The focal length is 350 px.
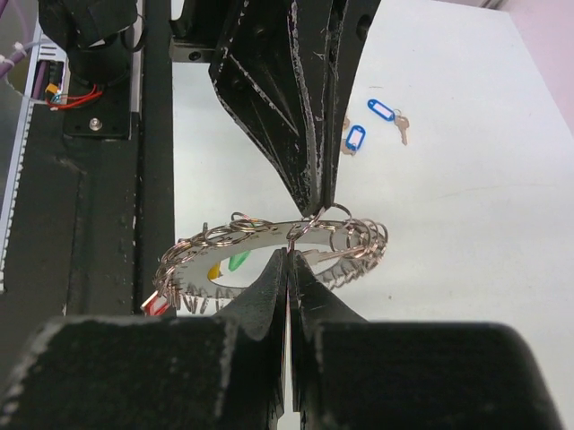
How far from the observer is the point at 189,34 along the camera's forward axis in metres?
0.16

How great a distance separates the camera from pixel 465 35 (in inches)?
26.91

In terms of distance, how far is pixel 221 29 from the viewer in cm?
16.6

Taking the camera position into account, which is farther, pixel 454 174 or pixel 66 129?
pixel 454 174

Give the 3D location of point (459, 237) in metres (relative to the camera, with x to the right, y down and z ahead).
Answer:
(0.235, 0.029, 0.486)

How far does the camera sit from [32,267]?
0.35 metres

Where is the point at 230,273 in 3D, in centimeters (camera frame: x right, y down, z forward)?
(-6.7, 6.2, 38.7)

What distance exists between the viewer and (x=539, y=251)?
1.673 feet

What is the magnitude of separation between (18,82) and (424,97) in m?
0.58

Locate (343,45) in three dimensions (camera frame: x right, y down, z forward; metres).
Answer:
(0.021, -0.070, 0.141)

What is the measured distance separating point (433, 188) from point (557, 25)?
46.2 cm

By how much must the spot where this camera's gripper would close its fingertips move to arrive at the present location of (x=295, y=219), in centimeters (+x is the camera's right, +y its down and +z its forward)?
(0.7, -1.5, 29.1)

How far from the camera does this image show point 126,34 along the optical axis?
1.423ft

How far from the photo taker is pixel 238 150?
0.46 meters

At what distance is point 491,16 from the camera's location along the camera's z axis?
0.73m

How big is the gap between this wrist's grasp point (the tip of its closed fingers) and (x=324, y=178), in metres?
0.04

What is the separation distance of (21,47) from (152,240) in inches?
12.22

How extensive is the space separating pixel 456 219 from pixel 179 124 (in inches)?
15.92

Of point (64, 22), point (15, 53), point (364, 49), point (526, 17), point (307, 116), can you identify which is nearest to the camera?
point (307, 116)

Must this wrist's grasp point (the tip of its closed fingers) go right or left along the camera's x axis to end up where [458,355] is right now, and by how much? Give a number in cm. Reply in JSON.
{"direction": "right", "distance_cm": 1.7}

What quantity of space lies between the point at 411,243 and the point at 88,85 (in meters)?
0.46

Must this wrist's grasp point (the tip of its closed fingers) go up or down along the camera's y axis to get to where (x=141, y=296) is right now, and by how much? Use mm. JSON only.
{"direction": "down", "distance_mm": 66}

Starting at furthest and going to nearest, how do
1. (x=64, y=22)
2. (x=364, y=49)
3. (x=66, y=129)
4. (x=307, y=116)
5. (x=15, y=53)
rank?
(x=364, y=49), (x=15, y=53), (x=66, y=129), (x=64, y=22), (x=307, y=116)

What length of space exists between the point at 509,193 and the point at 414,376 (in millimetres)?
610

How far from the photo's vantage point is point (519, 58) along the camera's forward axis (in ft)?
2.27

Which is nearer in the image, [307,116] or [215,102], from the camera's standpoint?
[307,116]

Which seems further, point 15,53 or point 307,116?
point 15,53
